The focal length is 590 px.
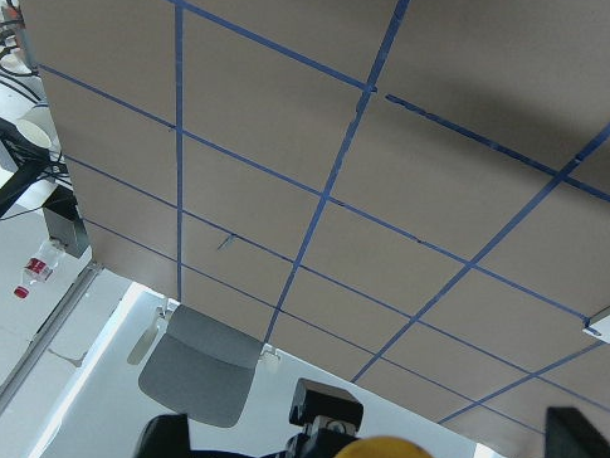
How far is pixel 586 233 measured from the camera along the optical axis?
713mm

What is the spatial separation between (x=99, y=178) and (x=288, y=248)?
15.23 inches

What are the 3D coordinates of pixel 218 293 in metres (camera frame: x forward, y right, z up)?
(1.346, -0.198, -0.148)

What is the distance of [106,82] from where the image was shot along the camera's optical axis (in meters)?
0.856

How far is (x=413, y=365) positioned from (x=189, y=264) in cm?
52.6

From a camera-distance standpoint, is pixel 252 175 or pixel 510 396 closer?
pixel 252 175

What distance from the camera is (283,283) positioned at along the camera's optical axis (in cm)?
116.8

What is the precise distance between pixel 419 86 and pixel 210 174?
42.4cm

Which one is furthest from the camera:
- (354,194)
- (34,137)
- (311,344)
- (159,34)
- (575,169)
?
(311,344)

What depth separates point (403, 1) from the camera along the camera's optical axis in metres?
0.555

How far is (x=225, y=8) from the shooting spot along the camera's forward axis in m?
0.650

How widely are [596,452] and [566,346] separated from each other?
91.3cm

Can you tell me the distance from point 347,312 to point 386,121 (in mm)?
553

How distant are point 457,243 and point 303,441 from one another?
23.42 inches

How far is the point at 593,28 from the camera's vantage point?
501mm

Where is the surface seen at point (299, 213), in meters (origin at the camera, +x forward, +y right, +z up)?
(0.936, -0.008, 0.025)

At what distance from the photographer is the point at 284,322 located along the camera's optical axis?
132.9 centimetres

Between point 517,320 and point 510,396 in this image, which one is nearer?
point 517,320

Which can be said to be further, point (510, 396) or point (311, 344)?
point (311, 344)

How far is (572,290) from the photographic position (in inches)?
32.18

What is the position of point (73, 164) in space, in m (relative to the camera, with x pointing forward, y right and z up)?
(1.107, -0.434, 0.122)

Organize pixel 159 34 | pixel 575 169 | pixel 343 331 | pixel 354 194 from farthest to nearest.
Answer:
1. pixel 343 331
2. pixel 354 194
3. pixel 159 34
4. pixel 575 169

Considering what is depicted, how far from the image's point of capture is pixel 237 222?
40.99 inches
